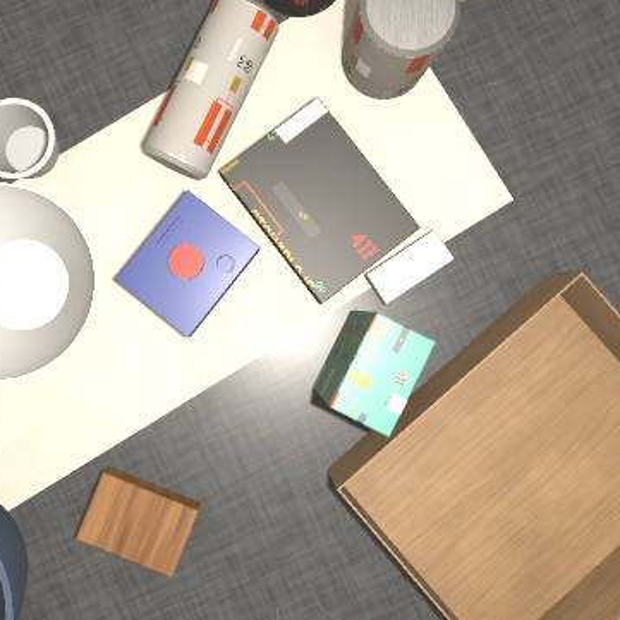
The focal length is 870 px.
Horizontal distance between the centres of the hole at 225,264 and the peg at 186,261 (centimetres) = 2.8
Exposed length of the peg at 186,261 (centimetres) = 0.9
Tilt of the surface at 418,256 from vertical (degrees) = 89
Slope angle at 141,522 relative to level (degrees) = 0
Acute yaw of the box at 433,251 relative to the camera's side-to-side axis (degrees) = 33
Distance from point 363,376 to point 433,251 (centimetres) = 16.4
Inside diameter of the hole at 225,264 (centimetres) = 1.3
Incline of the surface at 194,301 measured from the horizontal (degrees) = 0
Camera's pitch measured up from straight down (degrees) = 4
